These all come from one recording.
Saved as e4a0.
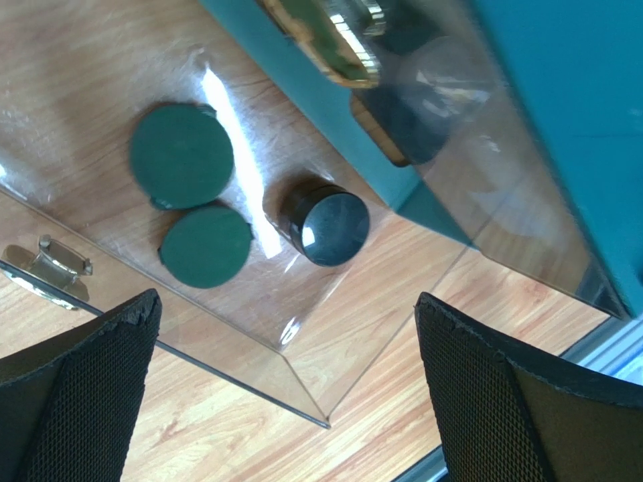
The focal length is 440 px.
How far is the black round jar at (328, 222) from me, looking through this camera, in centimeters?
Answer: 24.5 cm
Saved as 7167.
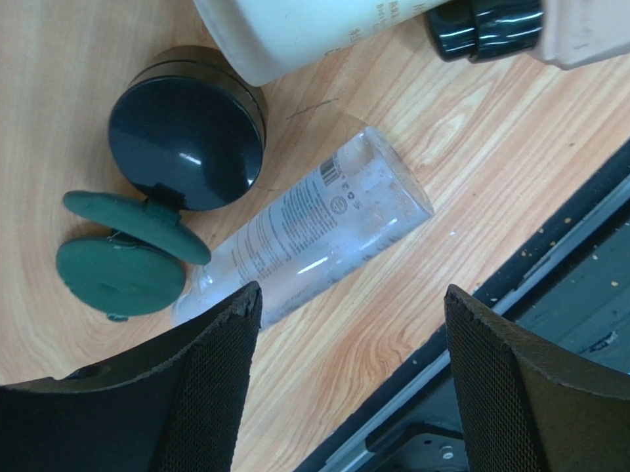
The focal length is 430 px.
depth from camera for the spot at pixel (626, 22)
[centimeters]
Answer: 11.3 cm
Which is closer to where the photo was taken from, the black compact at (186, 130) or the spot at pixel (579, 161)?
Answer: The black compact at (186, 130)
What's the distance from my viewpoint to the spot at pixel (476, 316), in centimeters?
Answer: 10.9 cm
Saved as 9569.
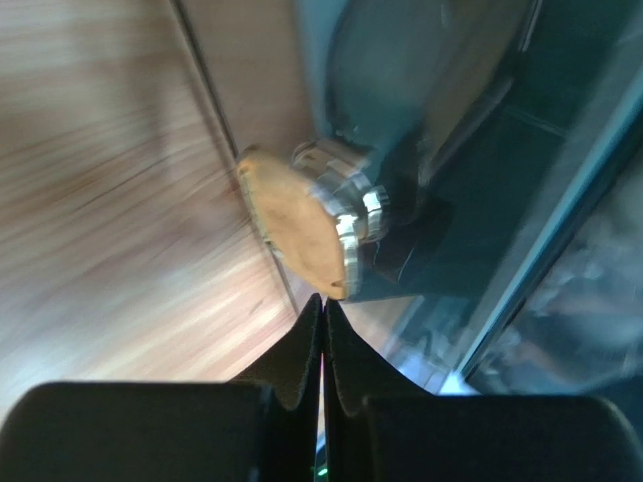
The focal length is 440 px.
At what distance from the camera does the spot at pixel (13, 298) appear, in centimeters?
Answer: 9.2 cm
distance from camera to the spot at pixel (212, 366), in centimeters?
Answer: 18.6 cm
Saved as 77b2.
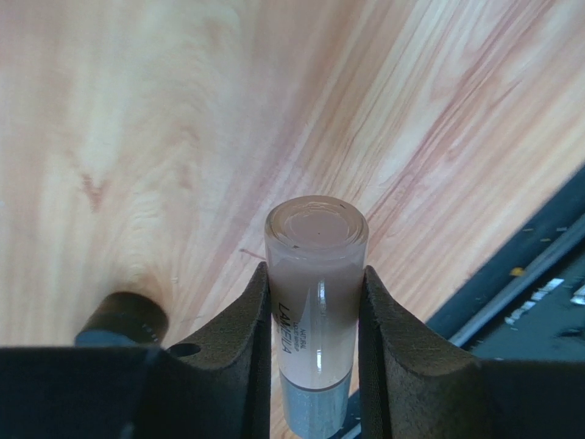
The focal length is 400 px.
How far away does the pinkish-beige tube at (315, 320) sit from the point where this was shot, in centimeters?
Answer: 12.3 cm
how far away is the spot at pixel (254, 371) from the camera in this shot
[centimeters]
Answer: 7.1 cm
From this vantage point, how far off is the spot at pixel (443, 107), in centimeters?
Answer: 16.5 cm
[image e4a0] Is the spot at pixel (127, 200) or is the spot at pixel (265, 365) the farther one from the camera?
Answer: The spot at pixel (265, 365)
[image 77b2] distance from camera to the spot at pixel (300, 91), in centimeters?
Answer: 17.2 cm
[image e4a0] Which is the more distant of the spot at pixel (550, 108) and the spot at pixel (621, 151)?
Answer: The spot at pixel (621, 151)
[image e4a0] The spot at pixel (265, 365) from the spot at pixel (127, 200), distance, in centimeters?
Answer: 14.9 cm
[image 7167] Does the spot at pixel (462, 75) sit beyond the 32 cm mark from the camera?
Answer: Nope
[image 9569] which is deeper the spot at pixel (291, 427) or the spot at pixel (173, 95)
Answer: The spot at pixel (173, 95)
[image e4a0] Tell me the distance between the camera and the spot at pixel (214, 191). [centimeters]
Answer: 23.8 cm
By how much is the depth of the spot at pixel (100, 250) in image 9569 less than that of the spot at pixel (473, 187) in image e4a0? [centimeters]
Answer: 8.4 cm
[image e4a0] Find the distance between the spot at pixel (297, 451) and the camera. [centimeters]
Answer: 34.8 cm
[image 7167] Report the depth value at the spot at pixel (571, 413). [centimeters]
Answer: 5.9 cm
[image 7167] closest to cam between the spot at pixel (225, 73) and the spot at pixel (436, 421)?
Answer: The spot at pixel (225, 73)
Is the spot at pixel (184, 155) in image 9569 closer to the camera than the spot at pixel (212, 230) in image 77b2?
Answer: Yep
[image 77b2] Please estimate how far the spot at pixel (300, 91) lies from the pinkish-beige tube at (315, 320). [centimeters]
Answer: 10.0 cm
